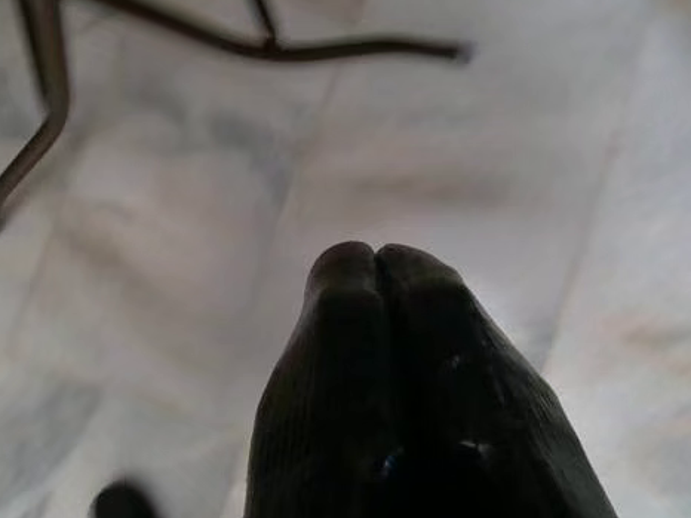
The 3D distance between the surface at [61, 500] and the floor near [137, 245] comes to 11.8 inches.
Looking at the surface at [61, 500] and the surface at [48, 119], what sits nearer the lens is the surface at [48, 119].
The floor near [137, 245] sits 28.1 inches from the camera.
Between the surface at [144, 98] and the surface at [675, 227], the one closer to the camera is the surface at [675, 227].
